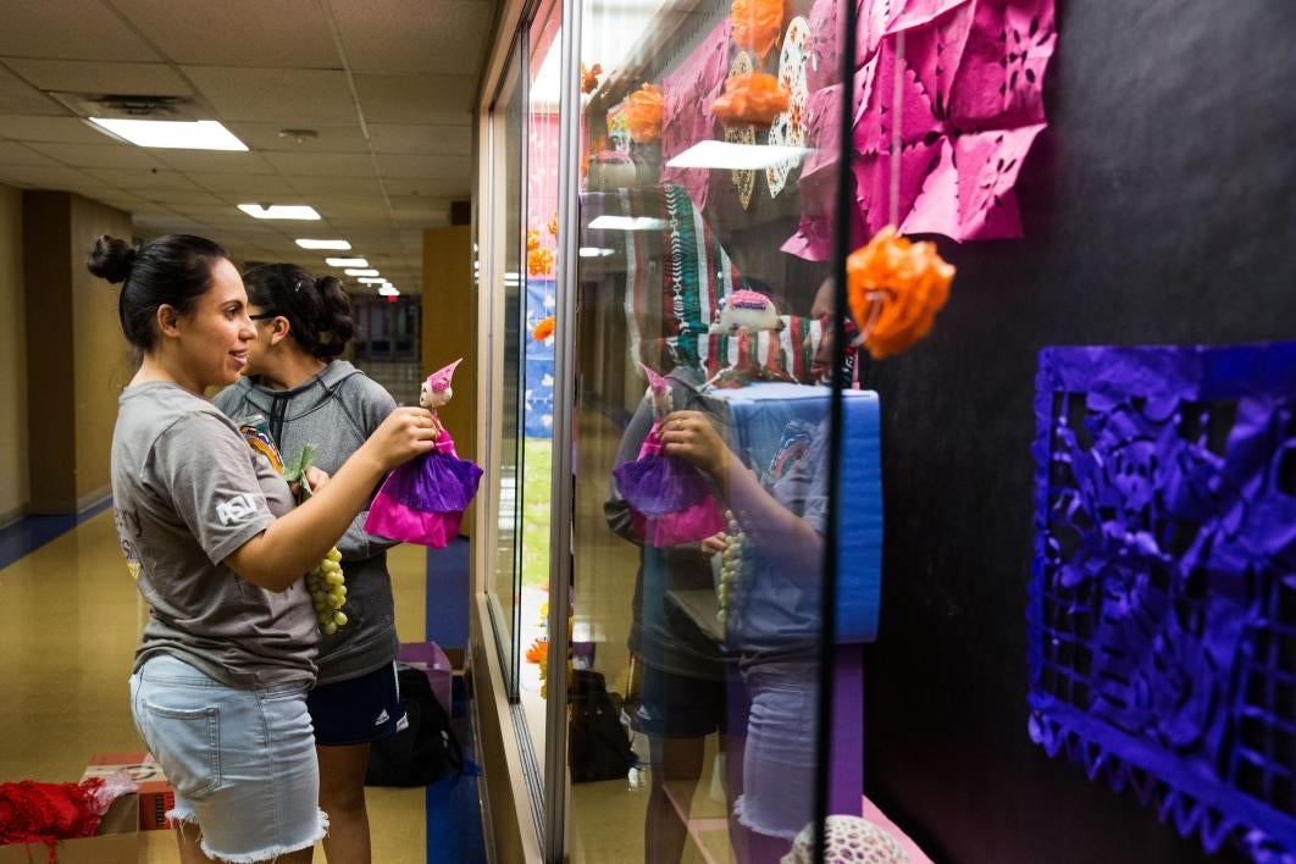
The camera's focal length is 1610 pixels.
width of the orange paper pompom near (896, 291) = 0.11 m
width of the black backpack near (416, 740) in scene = 0.26 m
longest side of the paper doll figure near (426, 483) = 0.28 m
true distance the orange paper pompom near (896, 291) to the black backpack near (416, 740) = 2.53 m
